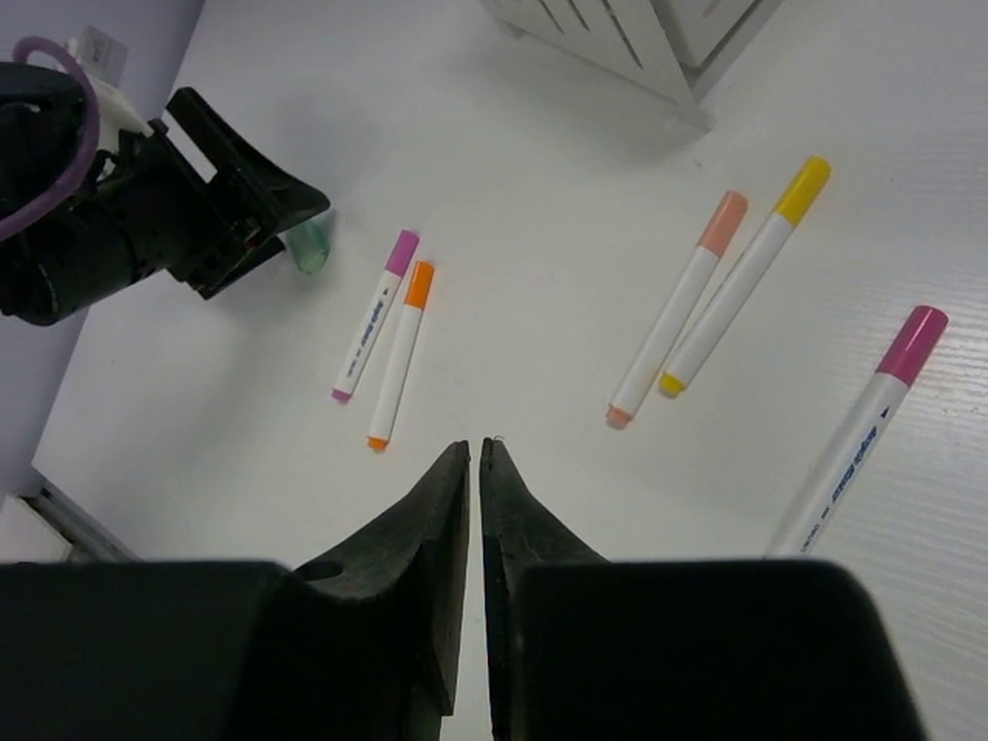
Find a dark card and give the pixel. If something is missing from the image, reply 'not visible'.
not visible
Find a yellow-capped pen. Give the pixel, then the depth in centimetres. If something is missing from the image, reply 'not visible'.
(744,274), 27.2cm
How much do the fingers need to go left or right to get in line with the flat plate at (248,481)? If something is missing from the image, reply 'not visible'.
not visible
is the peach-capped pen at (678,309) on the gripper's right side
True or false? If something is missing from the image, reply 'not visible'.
true
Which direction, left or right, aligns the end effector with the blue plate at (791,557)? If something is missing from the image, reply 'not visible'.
not visible
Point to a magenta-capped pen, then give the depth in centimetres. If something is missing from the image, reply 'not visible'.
(865,434), 23.2cm
